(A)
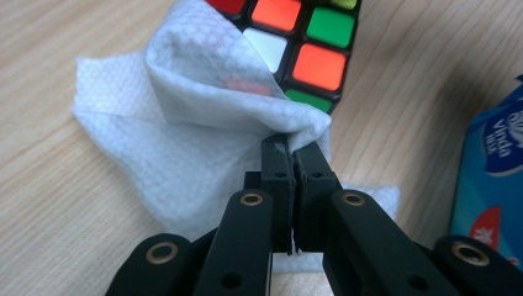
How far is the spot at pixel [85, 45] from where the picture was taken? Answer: 145 mm
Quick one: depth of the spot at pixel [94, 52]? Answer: 144 mm
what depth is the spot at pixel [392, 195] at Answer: 129 mm
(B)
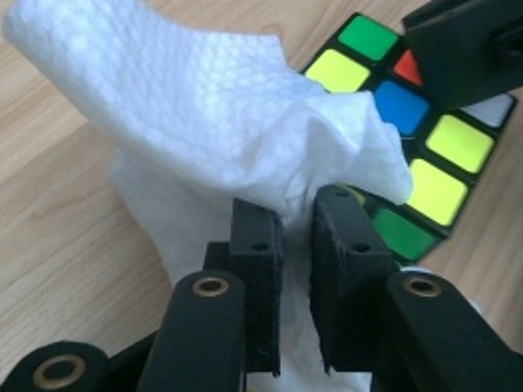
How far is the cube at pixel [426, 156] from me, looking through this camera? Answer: 113 mm
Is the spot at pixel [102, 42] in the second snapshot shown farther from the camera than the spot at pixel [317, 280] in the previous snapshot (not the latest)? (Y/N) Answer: N
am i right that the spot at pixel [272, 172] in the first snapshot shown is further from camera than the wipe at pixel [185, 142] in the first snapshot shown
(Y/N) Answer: N
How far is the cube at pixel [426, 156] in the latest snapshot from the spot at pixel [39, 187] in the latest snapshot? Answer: 132 mm
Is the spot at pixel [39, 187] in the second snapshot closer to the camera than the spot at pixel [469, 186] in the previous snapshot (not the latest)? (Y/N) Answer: N
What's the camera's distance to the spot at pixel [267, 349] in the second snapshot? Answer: 76 mm
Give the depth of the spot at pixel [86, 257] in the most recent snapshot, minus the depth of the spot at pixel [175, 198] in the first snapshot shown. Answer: 44 mm
